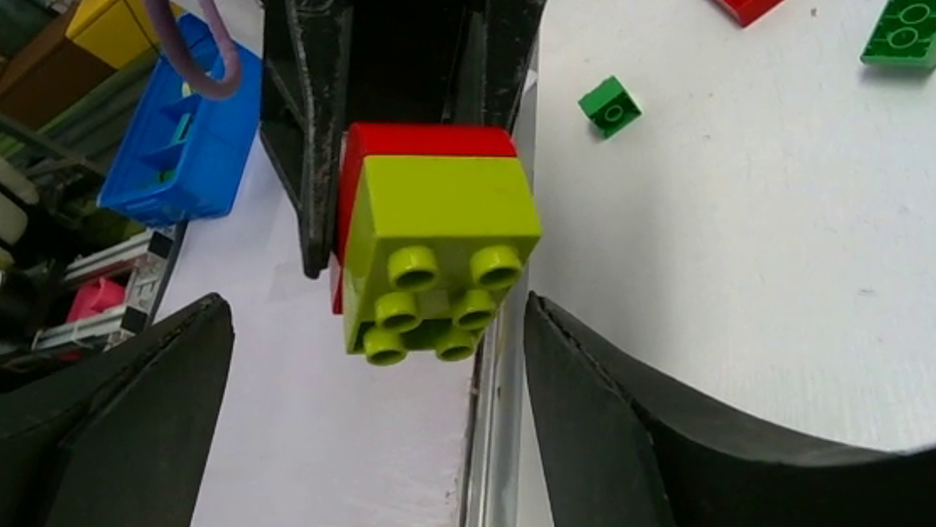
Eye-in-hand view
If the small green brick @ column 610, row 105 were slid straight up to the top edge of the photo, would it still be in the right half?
yes
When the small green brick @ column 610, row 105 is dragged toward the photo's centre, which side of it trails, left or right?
right
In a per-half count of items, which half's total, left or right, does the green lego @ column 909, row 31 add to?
right
